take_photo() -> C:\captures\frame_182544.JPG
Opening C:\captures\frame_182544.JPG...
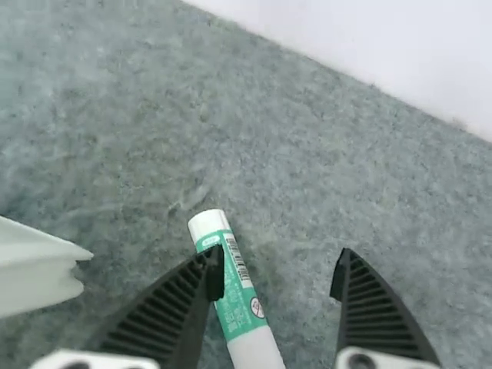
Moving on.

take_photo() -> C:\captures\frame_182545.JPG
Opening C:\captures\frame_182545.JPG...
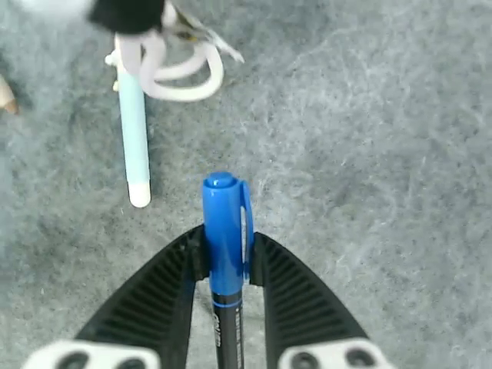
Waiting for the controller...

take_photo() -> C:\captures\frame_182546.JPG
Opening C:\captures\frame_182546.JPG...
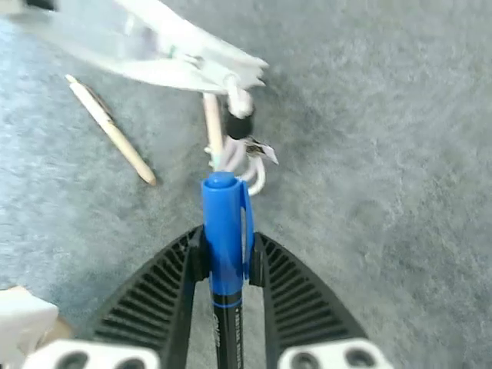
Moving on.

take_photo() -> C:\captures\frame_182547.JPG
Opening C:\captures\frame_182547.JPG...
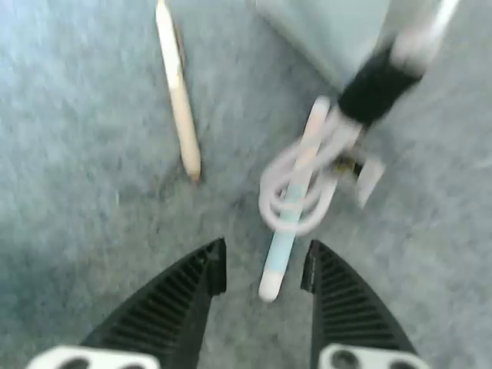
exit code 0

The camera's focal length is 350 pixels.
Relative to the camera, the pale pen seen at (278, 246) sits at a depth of 19.9 cm.
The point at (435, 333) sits 21.2 cm from the camera.
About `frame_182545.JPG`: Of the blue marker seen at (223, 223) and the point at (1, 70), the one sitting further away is the point at (1, 70).
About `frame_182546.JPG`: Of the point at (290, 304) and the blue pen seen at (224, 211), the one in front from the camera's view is the point at (290, 304).
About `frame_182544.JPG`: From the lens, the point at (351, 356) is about 7.6 cm away.
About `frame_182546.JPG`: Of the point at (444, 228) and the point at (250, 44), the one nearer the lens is the point at (444, 228).
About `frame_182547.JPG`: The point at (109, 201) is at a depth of 19.8 cm.
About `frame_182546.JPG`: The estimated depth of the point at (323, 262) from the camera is 30.3 cm.
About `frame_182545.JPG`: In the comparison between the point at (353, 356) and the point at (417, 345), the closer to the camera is the point at (353, 356).
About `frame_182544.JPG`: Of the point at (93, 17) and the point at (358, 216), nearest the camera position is the point at (358, 216).
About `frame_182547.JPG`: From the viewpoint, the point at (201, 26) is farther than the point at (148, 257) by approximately 6.6 cm.
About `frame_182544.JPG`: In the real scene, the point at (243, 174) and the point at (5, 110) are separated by 14.7 cm, point to point.
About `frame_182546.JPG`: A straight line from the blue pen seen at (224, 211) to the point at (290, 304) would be 4.1 cm long.
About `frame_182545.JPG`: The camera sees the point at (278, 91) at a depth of 18.9 cm.
